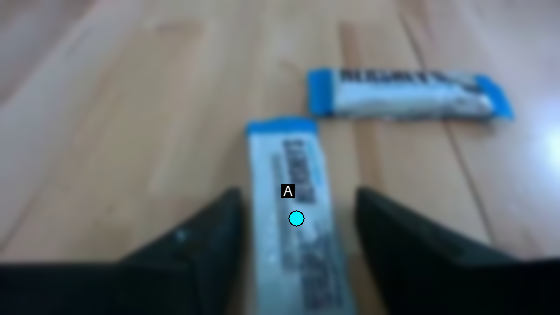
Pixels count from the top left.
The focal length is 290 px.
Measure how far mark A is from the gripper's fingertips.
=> 0.013 m
